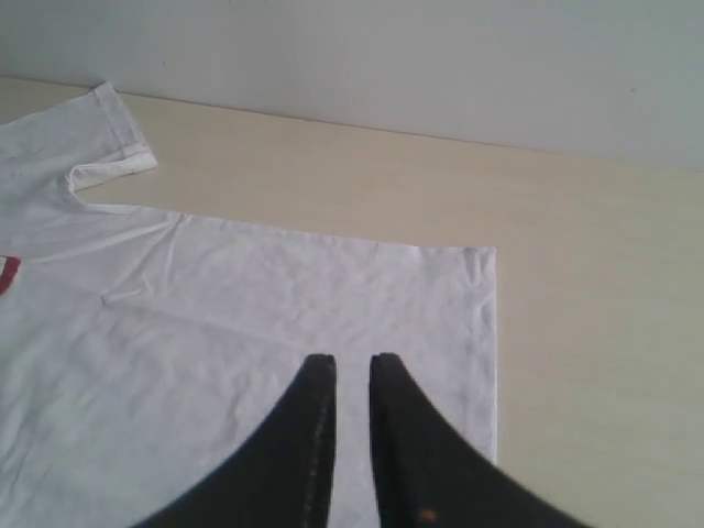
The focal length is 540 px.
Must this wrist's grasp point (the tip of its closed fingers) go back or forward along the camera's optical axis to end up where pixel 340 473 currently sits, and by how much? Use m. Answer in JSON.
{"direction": "forward", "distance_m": 0.237}

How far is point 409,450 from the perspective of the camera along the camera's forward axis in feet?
0.258

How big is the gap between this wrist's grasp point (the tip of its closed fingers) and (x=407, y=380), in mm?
23

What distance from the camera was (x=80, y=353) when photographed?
1.375 feet

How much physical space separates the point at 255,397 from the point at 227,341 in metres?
0.054

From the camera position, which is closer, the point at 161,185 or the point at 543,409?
the point at 543,409

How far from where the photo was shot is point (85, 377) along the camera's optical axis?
0.405 metres

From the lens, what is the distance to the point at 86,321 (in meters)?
0.437

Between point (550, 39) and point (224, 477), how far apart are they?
45.4 centimetres

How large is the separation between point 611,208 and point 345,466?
1.089ft

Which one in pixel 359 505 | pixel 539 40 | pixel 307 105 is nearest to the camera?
pixel 359 505

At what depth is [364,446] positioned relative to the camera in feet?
1.205

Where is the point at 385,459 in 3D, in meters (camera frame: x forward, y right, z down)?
(0.085, 0.005, 0.034)

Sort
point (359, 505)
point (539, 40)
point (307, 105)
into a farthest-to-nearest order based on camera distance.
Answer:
point (307, 105) > point (539, 40) > point (359, 505)

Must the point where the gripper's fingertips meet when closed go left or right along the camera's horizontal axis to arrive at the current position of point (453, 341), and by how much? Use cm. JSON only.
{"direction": "right", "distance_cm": 7.8}

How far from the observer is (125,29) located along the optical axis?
55.3cm

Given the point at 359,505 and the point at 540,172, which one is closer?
the point at 359,505

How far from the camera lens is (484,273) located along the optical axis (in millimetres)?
458

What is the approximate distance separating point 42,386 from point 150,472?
0.111 meters

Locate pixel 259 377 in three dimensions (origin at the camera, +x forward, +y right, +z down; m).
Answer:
(0.402, -0.068, 0.099)

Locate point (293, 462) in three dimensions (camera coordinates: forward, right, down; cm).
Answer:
(7.5, -0.8, 3.0)

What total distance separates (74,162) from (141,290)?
0.656ft

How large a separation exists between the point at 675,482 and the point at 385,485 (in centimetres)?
35.1

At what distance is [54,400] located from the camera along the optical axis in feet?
1.293

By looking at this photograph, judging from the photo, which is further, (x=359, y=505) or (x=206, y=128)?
(x=206, y=128)

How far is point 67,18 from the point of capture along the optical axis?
56.0 centimetres

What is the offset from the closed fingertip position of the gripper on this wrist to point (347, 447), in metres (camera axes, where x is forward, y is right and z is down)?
(0.248, -0.004, 0.103)
